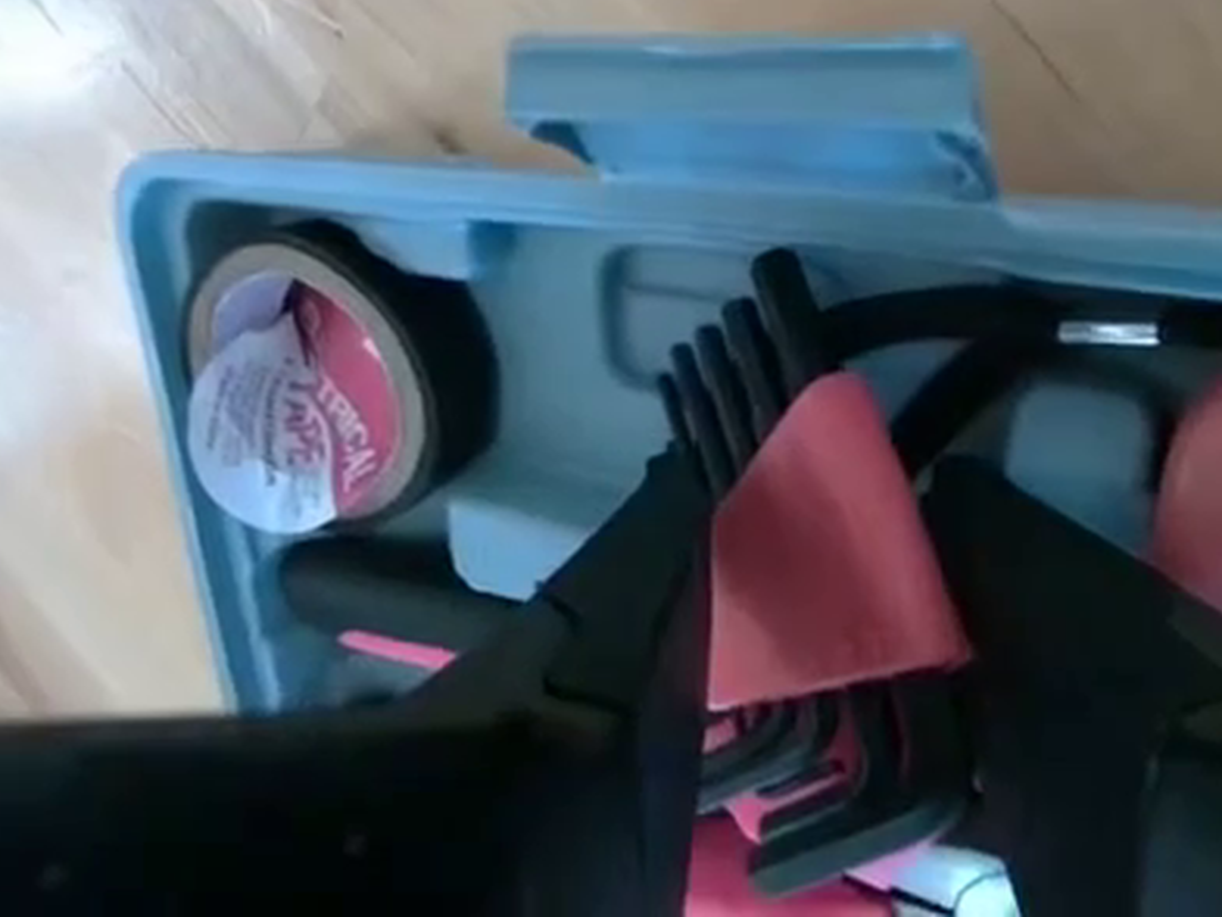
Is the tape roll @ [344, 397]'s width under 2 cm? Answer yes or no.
No
